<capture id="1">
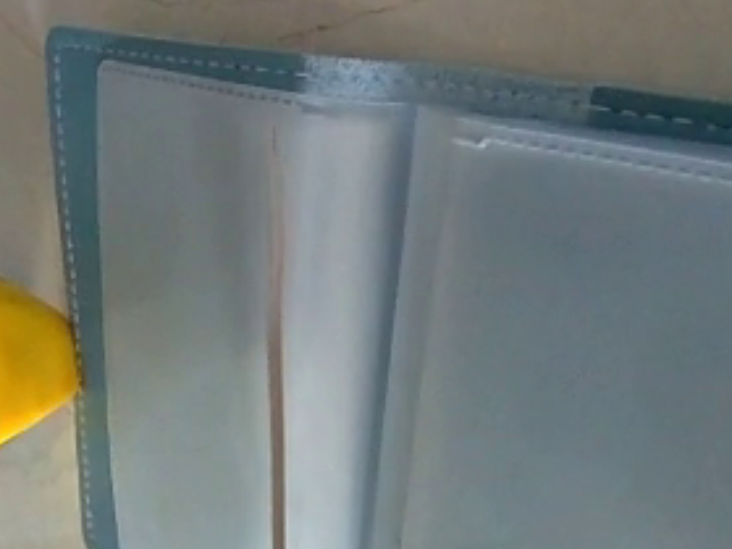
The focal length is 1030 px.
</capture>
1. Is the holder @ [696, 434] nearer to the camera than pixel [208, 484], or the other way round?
the holder @ [696, 434]
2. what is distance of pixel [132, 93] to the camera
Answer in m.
0.179 metres
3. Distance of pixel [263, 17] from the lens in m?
0.158 metres
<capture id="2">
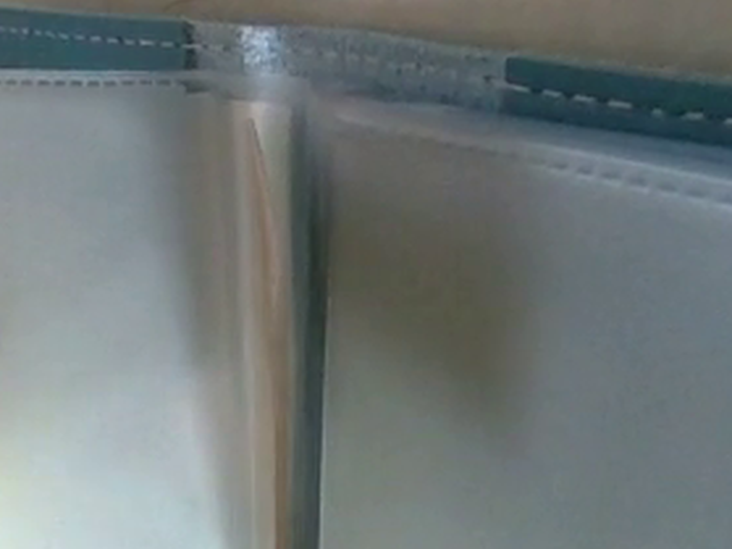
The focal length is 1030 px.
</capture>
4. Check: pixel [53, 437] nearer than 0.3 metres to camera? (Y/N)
Y
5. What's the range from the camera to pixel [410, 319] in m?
0.096 metres
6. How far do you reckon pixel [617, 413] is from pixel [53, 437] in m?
0.083 metres
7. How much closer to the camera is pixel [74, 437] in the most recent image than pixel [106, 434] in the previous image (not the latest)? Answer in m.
0.065 metres
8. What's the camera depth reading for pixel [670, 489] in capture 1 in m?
0.111 metres
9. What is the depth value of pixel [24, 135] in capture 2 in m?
0.121 metres
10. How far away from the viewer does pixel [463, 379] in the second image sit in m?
0.093 metres
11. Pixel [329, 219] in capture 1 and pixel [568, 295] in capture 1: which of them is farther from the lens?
pixel [329, 219] in capture 1
